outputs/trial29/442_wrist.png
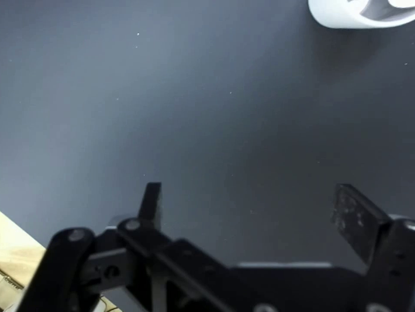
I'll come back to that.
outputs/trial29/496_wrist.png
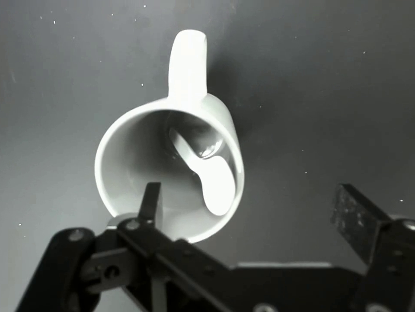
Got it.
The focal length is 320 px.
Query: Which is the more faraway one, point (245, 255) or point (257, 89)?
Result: Looks like point (245, 255).
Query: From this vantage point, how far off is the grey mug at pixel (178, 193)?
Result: About 9.5 inches from the camera.
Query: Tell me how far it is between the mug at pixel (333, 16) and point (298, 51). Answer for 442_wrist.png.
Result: I'd say 3.2 inches.
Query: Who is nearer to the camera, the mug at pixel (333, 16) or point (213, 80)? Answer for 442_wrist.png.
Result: The mug at pixel (333, 16) is closer to the camera.
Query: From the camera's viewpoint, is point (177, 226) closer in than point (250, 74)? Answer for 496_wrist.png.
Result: yep
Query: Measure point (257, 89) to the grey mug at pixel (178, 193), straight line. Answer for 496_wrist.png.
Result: Roughly 4.6 inches.
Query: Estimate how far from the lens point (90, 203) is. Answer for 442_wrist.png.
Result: It's roughly 18.7 inches from the lens.
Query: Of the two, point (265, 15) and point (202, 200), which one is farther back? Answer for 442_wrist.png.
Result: Point (202, 200) lies farther out.
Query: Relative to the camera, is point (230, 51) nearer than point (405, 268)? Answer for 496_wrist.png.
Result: nope
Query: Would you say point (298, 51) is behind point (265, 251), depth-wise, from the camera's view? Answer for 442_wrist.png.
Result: nope
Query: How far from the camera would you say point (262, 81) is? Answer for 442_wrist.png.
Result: The camera is 15.6 inches from point (262, 81).
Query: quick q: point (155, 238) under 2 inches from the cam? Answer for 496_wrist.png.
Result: nope
